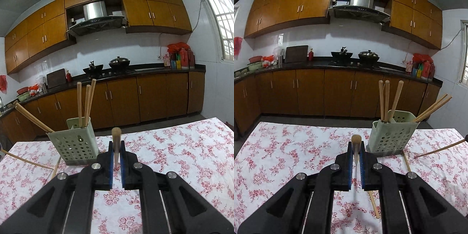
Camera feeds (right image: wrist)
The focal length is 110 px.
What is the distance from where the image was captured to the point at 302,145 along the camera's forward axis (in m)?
0.336

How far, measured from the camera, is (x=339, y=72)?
1.256 metres

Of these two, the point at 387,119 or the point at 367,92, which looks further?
the point at 367,92

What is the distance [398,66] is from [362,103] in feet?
3.420

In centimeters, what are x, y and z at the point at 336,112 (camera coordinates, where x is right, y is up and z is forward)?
(-19.7, 7.2, 154.3)

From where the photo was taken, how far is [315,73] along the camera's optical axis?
1229 millimetres

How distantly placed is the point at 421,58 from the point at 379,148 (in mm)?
2003

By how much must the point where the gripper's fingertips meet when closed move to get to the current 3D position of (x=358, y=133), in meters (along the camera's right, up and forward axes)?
(0.022, -0.028, 0.296)

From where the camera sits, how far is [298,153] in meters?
0.308

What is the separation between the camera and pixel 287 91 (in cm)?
129.2

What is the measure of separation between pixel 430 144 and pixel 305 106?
4.818 feet

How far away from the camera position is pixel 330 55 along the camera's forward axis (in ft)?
5.261

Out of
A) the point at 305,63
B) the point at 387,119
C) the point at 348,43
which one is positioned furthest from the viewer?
the point at 348,43

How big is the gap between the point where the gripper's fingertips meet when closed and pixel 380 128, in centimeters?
15.1

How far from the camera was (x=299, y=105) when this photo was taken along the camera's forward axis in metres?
1.427

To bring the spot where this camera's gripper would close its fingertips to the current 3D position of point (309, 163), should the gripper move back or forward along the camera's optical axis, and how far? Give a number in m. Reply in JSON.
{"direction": "forward", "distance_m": 0.155}

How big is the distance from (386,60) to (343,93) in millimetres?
1039

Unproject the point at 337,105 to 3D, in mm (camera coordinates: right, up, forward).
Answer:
(-174, 161, 1487)

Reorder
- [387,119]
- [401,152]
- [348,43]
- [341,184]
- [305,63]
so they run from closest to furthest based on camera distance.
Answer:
1. [341,184]
2. [387,119]
3. [401,152]
4. [305,63]
5. [348,43]

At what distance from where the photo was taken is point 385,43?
1.533 metres

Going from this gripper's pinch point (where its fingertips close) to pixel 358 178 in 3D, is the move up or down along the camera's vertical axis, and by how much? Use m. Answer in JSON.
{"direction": "down", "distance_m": 0.130}

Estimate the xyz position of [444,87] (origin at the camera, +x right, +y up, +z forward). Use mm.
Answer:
(1581, 517, 1345)

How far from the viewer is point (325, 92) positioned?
1.372 metres

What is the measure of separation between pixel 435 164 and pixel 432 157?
0.040 m

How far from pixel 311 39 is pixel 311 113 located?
123.0 cm

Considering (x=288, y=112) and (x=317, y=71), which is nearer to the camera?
(x=317, y=71)
